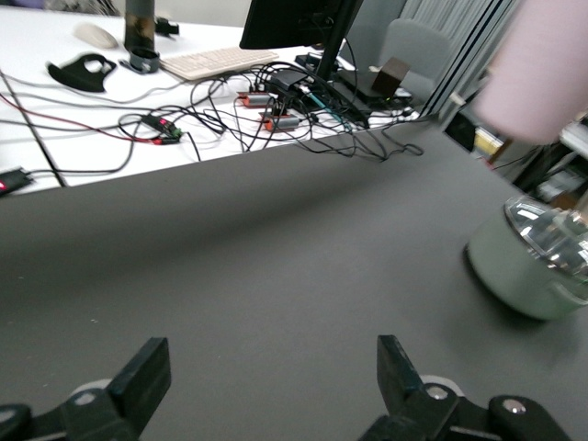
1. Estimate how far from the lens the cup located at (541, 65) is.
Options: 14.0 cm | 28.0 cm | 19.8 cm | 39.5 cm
19.8 cm
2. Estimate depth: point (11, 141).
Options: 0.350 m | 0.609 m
0.609 m
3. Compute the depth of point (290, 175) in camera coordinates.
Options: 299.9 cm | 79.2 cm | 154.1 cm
79.2 cm
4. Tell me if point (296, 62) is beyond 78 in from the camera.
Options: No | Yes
No
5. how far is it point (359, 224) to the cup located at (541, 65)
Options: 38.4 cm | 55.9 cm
55.9 cm
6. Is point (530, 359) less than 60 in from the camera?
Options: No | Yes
Yes
